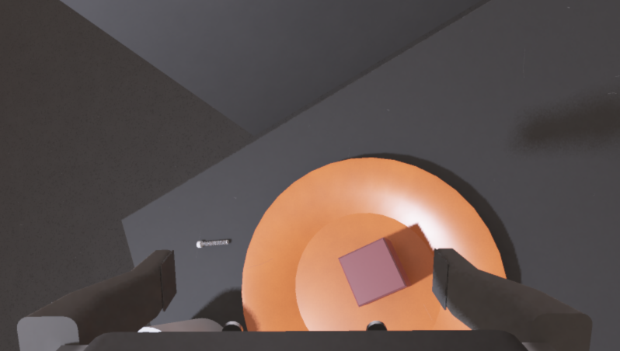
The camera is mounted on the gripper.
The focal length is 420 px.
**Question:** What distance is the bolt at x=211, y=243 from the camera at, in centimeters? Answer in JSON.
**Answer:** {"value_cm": 39.1}

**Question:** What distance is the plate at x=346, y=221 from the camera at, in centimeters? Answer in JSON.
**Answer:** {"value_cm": 35.7}

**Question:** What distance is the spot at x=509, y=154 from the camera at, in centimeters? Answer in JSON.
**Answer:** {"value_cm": 33.2}

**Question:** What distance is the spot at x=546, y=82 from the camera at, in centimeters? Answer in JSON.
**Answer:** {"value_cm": 33.5}

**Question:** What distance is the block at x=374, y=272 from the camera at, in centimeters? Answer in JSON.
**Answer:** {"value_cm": 30.4}

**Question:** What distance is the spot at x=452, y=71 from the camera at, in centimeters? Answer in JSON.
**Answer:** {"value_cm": 36.1}

